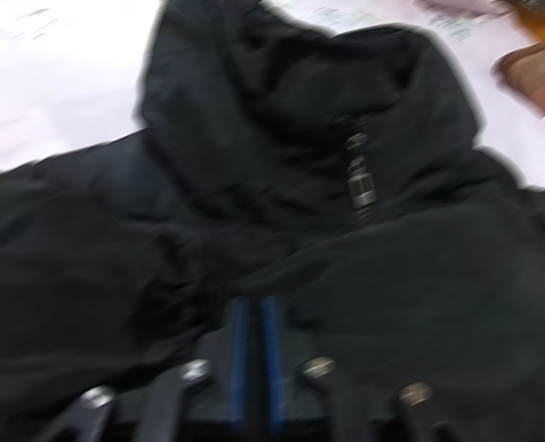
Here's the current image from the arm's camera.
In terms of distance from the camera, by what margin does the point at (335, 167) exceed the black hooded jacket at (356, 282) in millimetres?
49 millimetres.

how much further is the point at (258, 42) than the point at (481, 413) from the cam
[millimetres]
109 millimetres.

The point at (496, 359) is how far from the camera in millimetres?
115 millimetres.

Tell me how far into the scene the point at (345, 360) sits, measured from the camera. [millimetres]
110 millimetres.

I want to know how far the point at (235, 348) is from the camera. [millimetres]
86 millimetres.

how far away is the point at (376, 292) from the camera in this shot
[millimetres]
130 millimetres.

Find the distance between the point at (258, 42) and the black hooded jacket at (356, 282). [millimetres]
182 millimetres.

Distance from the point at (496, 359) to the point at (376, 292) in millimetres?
76 millimetres.

